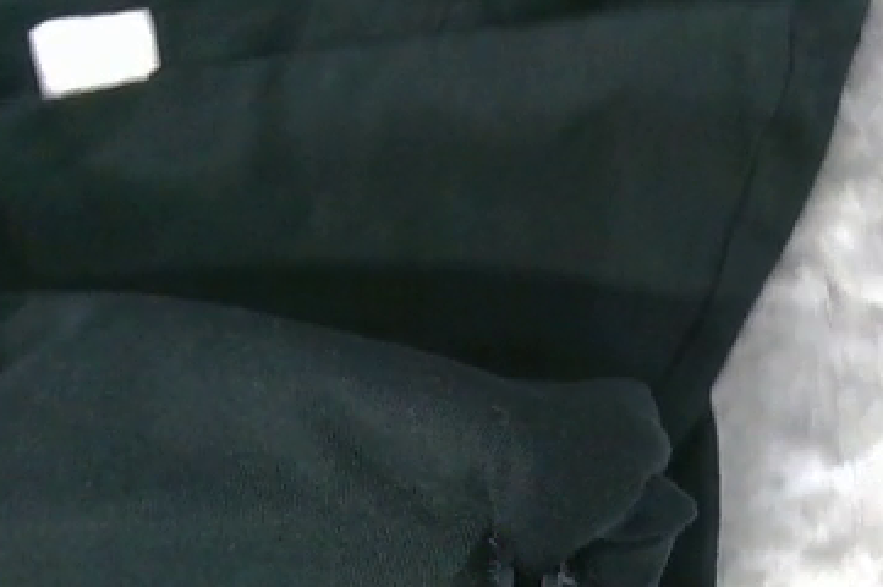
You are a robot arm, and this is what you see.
* **the small white label at (86, 55) width:** 0.017 meters
* **estimated depth of the small white label at (86, 55):** 0.233 meters
* **the black cloth at (487, 106) / the dark cloth at (118, 495) distance:** 0.119 meters
